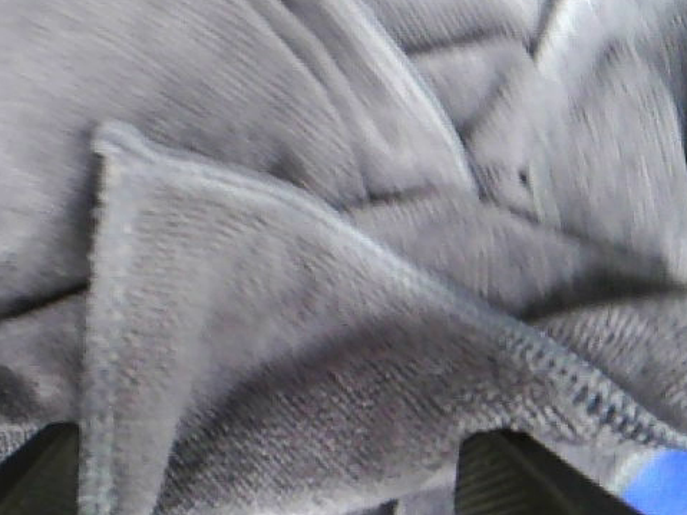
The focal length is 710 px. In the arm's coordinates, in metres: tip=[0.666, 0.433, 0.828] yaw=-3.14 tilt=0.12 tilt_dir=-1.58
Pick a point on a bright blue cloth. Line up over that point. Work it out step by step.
Bright blue cloth: pixel (673, 489)
Where the gripper would land: (265, 443)
Offset right in the image ≈ 0.096 m
Offset up in the image ≈ -0.025 m
Image right, in the arm's axes = (cos(yaw), sin(yaw)) = (cos(-3.14), sin(-3.14)) = (-1.000, -0.002)
Image up, in the arm's axes = (-sin(yaw), cos(yaw)) = (0.002, -1.000)
Move = offset right * image right + offset up * image up = 0.096 * (-1.000, -0.002) + (-0.025) * (0.002, -1.000) = (-0.096, 0.025) m
Target = tip + move = (0.666, 0.433) + (-0.096, 0.025) = (0.570, 0.458) m
Distance to move = sqrt((-0.096)^2 + 0.025^2) = 0.099 m
Lined up before moving (within 0.02 m)? 0.099 >= 0.02, so no
